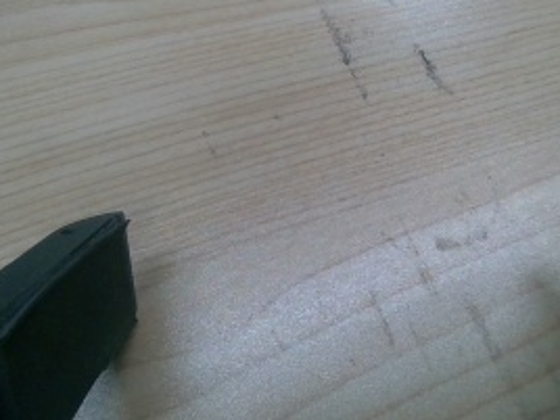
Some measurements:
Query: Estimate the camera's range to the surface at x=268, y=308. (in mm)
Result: 98 millimetres
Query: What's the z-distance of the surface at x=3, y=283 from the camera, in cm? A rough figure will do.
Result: 6 centimetres
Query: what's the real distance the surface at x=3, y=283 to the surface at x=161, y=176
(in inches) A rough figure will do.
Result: 2 inches
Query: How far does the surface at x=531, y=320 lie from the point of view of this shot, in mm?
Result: 93 millimetres
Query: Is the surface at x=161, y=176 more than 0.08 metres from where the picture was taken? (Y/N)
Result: Y
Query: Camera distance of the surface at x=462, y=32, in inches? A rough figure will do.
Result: 5 inches
